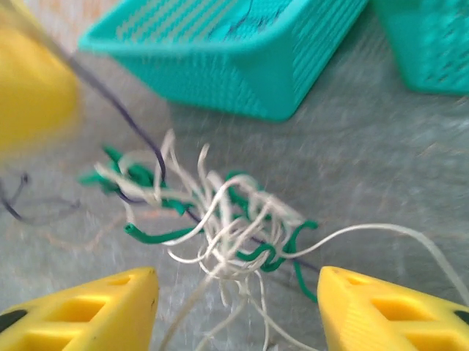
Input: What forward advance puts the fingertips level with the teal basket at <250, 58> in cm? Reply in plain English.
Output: Only counting the approach direction, the teal basket at <250, 58> is forward of the fingertip plane by 13.3 cm.
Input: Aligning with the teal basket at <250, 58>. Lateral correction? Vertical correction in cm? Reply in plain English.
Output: In the wrist camera view, aligning the jaws with the teal basket at <250, 58> takes a move of 0.8 cm to the right and 5.8 cm up.
